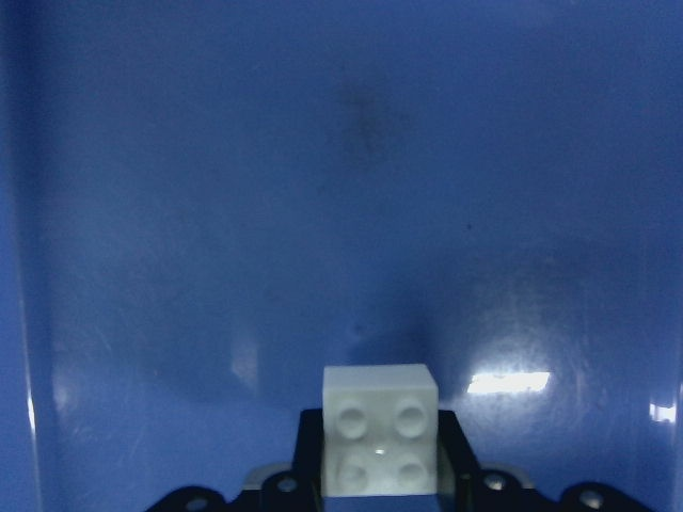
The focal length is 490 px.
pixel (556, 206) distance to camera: 0.16m
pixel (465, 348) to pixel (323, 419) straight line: 0.06m
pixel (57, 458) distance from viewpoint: 0.17m
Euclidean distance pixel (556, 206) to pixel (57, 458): 0.19m
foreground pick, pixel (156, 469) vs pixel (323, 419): pixel (323, 419)
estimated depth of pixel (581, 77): 0.16m
